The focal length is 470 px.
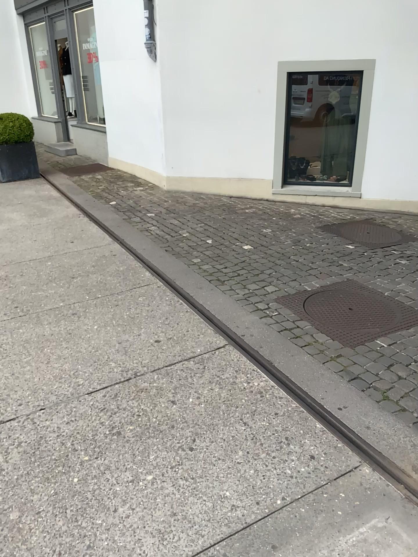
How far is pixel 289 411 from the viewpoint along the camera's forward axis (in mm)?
2324

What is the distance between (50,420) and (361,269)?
113 inches

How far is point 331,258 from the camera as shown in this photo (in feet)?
14.2

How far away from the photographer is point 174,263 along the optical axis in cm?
415

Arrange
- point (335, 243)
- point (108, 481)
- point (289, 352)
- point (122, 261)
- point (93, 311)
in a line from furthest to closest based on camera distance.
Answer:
point (335, 243) → point (122, 261) → point (93, 311) → point (289, 352) → point (108, 481)

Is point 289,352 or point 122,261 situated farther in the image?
point 122,261

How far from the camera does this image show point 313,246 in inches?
184

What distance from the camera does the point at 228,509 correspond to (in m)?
1.82

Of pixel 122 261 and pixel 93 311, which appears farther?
pixel 122 261

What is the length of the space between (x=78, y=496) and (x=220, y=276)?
227 cm

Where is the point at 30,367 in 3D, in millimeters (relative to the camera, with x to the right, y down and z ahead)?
(-1054, 566, 2760)

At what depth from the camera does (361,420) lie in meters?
2.25

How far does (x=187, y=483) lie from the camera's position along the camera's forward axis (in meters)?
1.94

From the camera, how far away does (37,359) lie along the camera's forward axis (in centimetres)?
284

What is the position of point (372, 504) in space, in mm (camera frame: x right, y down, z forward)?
(640, 907, 1814)

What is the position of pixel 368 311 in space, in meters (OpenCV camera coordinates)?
(1.15, 0.28, 3.34)

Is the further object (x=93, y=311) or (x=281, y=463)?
(x=93, y=311)

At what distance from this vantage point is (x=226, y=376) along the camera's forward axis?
262 centimetres

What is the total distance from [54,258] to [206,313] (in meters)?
1.79

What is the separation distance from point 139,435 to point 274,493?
0.69 m

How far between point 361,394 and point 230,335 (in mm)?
914

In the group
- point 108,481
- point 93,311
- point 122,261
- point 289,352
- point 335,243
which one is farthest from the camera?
point 335,243

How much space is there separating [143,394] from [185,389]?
0.73 ft
